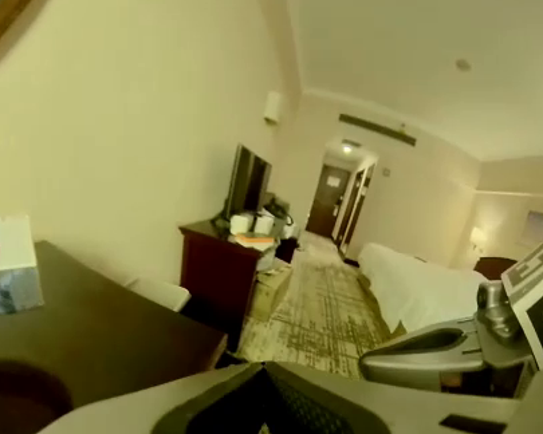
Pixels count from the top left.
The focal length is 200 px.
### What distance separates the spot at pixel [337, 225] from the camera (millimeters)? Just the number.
4813

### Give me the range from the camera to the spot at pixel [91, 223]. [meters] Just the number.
0.511

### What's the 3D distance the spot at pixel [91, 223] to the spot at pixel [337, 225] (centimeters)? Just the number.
480.9

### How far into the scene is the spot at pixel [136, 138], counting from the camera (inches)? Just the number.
24.8

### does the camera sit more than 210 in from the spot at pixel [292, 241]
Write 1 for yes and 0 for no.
0

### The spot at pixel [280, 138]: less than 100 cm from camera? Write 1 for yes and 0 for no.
0

